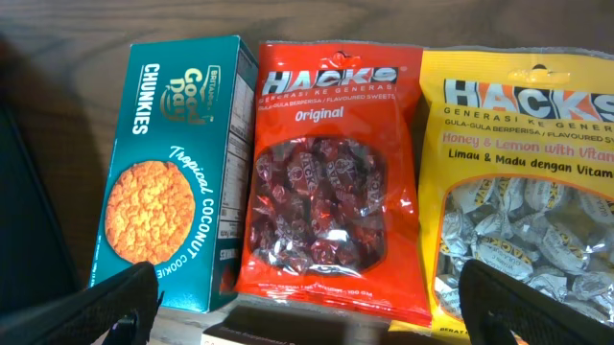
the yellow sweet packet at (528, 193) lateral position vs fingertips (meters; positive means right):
0.107
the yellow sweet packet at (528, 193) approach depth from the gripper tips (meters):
0.060
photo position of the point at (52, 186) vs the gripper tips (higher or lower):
higher
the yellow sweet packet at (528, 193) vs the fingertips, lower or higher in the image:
higher
